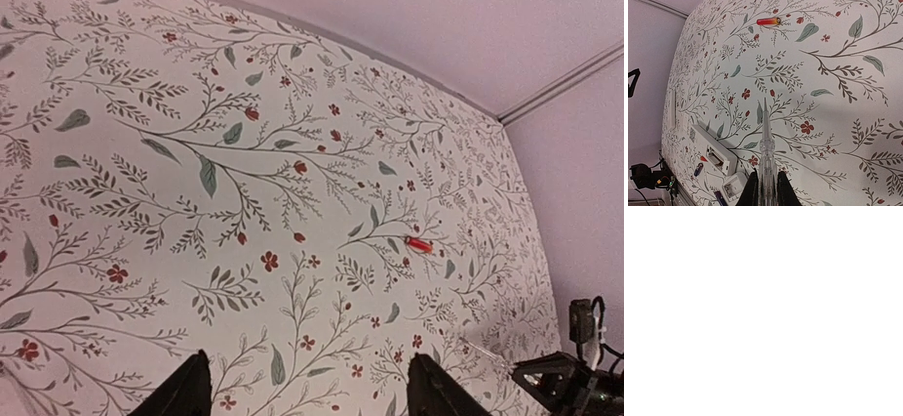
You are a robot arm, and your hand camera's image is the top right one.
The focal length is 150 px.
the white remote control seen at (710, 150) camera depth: 9.0 inches
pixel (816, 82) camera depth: 5.8 inches
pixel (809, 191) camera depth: 5.2 inches
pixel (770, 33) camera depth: 7.9 inches
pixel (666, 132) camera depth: 19.5 inches
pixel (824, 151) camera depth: 5.2 inches
